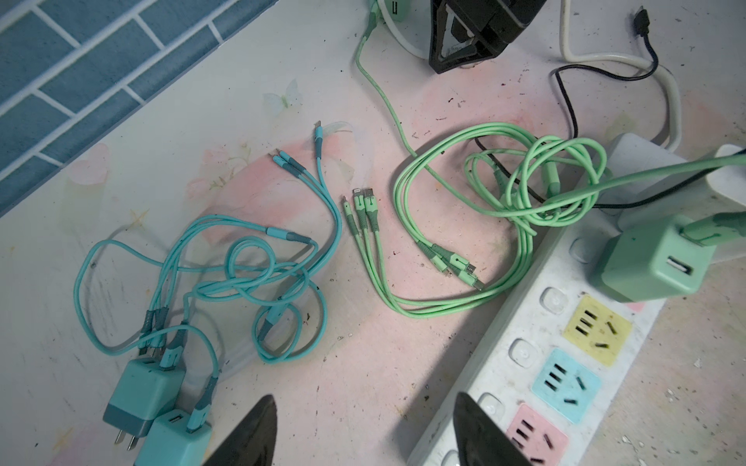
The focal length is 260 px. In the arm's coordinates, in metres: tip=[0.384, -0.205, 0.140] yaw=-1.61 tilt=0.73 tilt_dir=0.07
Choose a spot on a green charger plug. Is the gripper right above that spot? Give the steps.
Green charger plug: pixel (654, 263)
Spot straight below the gripper: (376, 361)
Gap right in the picture ~ 0.160 m
Gap up in the picture ~ 0.057 m
Picture right, in the arm's axes = (cos(yaw), sin(yaw)) = (cos(-1.61), sin(-1.61)) = (-0.039, -0.999)
Picture up, in the arm's axes = (-sin(yaw), cos(yaw)) = (0.999, -0.039)
Move = gap right * picture right + gap up * picture up = 0.160 * (-0.039, -0.999) + 0.057 * (0.999, -0.039) = (0.051, -0.162) m
Target = tip + move = (0.384, -0.205) + (0.051, -0.162) = (0.435, -0.367) m
Distance to move = sqrt(0.051**2 + (-0.162)**2) = 0.170 m
Lined up (within 0.02 m)? 0.170 >= 0.02, so no
